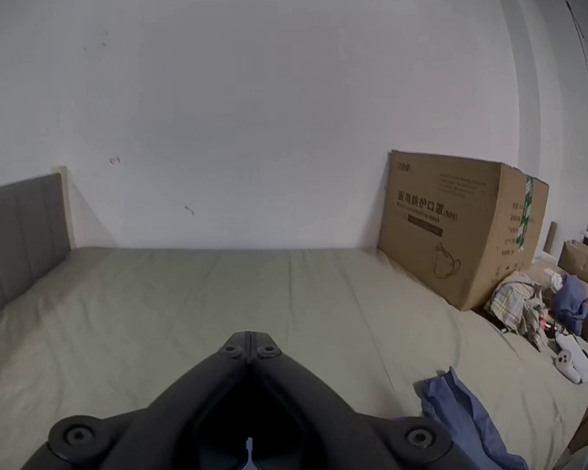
Question: Quick one: depth of the spot at 409,268 (inches)?
Answer: About 40.8 inches.

Question: Let me know the depth of the spot at 253,225. Give it in inches.
Answer: About 42.3 inches.

Question: What distance is the spot at 179,64 from the camera at (inches)?
Answer: About 30.4 inches.

Question: The spot at 178,133 from the spot at 312,167, distance (inches)?
Answer: About 23.0 inches.

